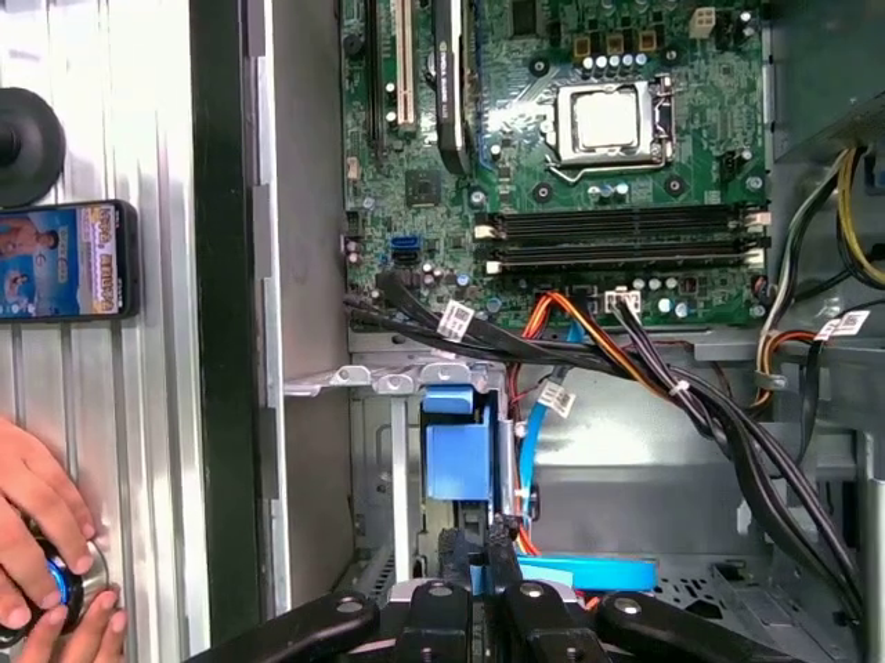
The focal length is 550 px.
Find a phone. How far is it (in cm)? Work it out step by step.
Position in the image: (69, 268)
Edge pixels: (67, 205), (69, 321)
Size in the image = sqrt((69 - 67)^2 + (321 - 205)^2) = 116 px
Real size ≈ 7.9 cm
Depth = focal length * real size / size in the image = 550 * 7.9 / 116 = 37.5 cm
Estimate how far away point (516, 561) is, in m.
0.136
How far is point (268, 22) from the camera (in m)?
0.185
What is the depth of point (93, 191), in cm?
37.7
